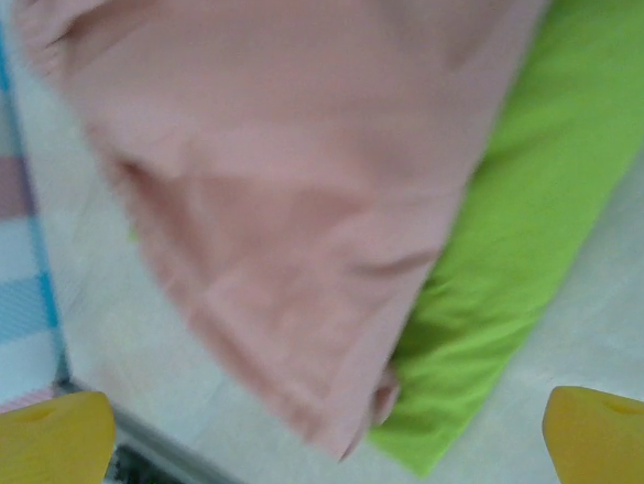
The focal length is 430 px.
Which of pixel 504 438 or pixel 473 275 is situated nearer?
pixel 473 275

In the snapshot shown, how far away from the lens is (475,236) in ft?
0.561

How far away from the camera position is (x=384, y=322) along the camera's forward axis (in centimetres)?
17.4

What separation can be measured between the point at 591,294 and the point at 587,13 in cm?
10.7

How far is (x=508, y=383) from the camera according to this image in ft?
0.685

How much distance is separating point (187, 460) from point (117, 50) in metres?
0.384

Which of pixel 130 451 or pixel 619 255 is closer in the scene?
pixel 619 255

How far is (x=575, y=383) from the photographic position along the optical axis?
19.0 centimetres

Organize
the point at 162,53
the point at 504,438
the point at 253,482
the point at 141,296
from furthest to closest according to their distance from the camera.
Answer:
the point at 141,296 → the point at 253,482 → the point at 504,438 → the point at 162,53

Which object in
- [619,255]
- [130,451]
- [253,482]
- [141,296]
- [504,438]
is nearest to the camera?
[619,255]

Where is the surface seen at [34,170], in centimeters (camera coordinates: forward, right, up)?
(53.0, -35.5, 8.9)

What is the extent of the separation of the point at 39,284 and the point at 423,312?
64.5cm

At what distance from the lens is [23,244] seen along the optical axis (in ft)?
2.031

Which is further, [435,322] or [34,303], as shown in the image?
[34,303]

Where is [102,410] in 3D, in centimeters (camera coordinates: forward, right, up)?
(9.0, -4.6, -3.6)

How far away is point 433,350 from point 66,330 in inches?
21.44

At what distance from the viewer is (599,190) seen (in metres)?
0.153

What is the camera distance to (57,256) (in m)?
0.537

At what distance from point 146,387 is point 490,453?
1.184 feet

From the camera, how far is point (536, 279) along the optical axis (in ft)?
0.545

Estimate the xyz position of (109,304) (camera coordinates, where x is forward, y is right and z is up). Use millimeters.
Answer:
(472, -234, -69)

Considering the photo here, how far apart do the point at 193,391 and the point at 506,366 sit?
291 mm

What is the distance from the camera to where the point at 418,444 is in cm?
22.5
